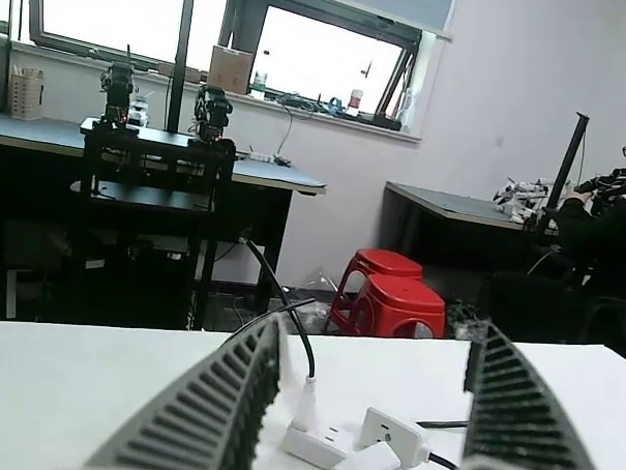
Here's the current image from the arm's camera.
Pixel (601, 103) — depth?
Answer:
roughly 175 centimetres
Please tell me the depth of pixel (344, 346) as seen from the camera.
Answer:
roughly 46 centimetres
depth of pixel (332, 69) relative to pixel (71, 76), how much more
Answer:
roughly 22 centimetres
How far off is pixel (326, 122) from pixel (328, 389)?
Answer:
roughly 119 centimetres
